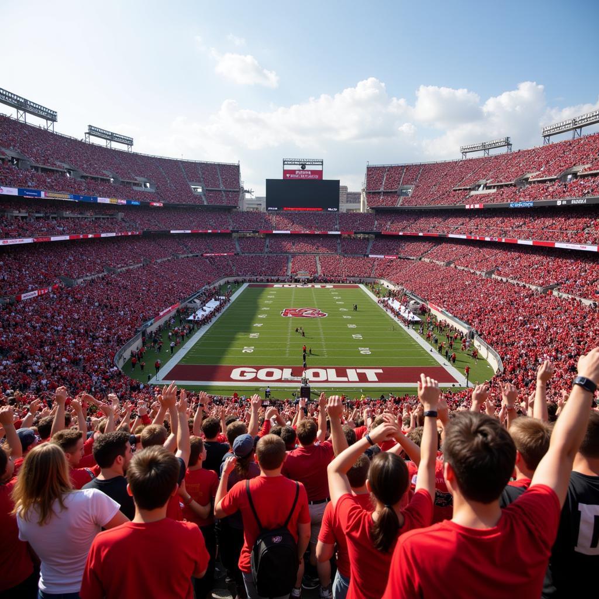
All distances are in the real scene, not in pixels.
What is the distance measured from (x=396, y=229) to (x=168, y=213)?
115ft

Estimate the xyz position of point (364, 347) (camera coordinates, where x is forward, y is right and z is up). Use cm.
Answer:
(2900, 454, -336)

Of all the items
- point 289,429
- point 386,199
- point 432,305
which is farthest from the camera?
point 386,199

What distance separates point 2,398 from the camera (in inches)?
465

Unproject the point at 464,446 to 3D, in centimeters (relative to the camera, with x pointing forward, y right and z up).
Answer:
(178, 70, -63)

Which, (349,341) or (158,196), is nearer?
(349,341)

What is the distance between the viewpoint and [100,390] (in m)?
19.0

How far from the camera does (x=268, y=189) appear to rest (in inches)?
2687

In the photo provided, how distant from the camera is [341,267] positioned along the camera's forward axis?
61.1 m

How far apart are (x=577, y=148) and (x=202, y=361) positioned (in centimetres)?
4099

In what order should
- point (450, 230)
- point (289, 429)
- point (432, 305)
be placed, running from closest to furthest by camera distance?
point (289, 429), point (432, 305), point (450, 230)

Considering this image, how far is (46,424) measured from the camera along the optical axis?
559 cm

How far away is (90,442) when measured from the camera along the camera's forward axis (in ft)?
17.3

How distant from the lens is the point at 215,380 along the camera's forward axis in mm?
22984

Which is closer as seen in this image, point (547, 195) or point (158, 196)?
point (547, 195)

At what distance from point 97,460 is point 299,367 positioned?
22100 millimetres

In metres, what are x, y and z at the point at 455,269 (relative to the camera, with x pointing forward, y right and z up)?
(44.75, 16.79, 3.17)

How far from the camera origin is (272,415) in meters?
7.57

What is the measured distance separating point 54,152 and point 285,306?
28.5 metres

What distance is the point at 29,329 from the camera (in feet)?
71.3

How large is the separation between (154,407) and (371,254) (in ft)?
192

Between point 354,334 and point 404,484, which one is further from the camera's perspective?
point 354,334

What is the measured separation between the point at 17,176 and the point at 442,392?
33084mm
